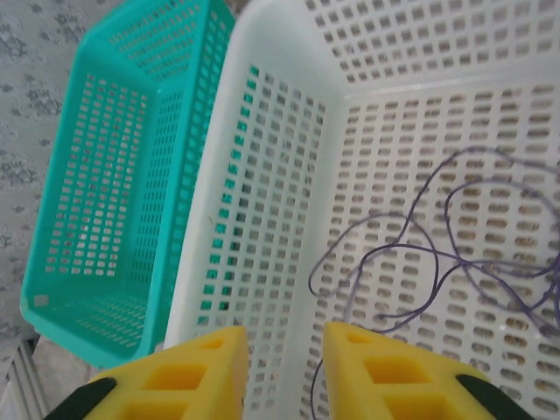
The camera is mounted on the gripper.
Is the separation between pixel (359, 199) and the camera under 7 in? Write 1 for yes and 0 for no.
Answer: 0
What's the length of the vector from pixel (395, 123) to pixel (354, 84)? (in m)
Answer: 0.049 m
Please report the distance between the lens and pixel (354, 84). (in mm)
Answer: Somewhere near 278 mm.
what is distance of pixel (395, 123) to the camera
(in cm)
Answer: Somewhere near 26.1 cm.
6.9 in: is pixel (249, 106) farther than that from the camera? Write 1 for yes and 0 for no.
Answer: 1
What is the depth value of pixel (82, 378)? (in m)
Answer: 0.471 m, roughly.
